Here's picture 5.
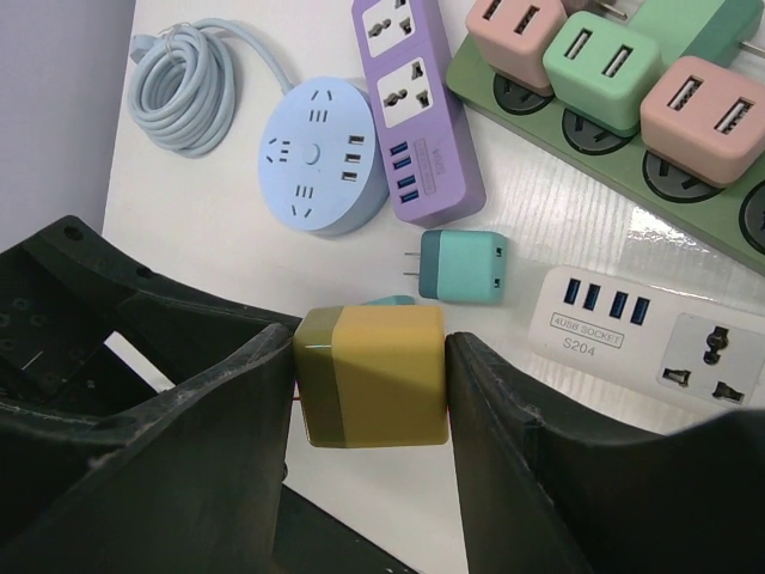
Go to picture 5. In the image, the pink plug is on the right.
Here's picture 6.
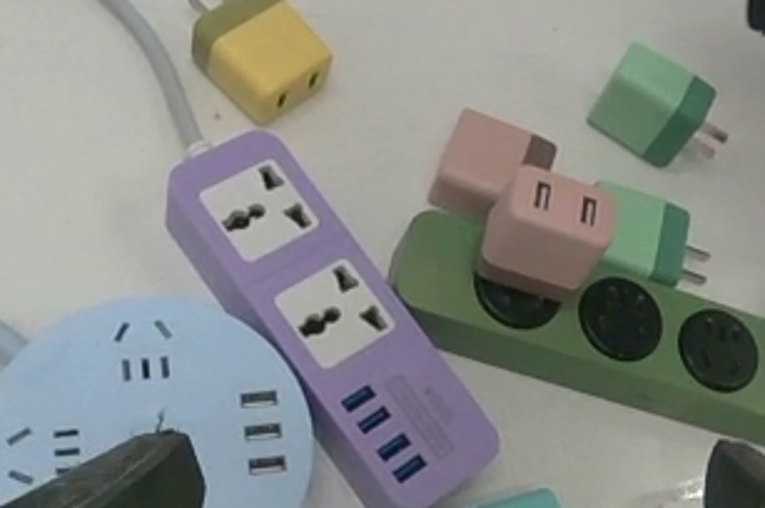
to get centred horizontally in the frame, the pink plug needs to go left.
